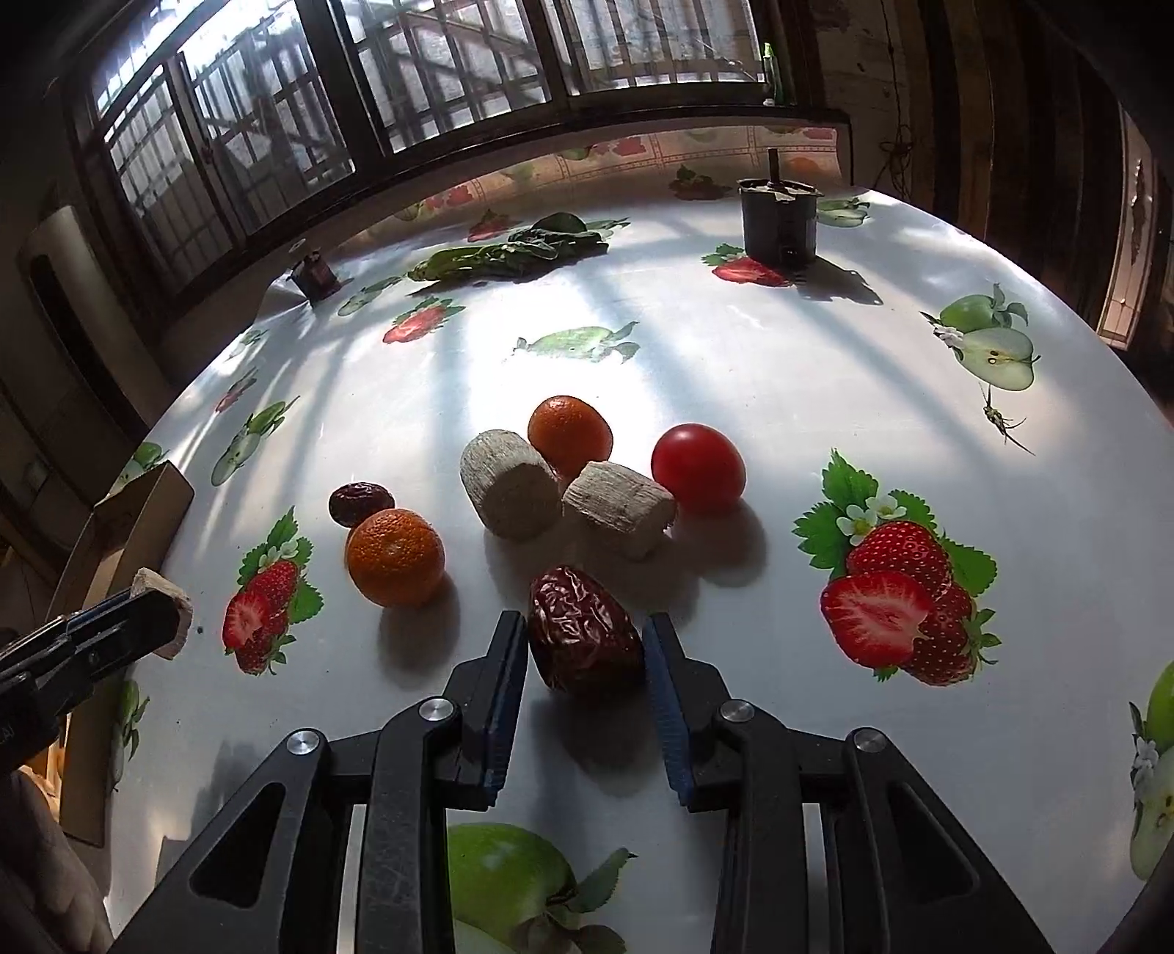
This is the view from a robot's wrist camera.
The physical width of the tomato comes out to three centimetres.
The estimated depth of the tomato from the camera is fourteen centimetres.
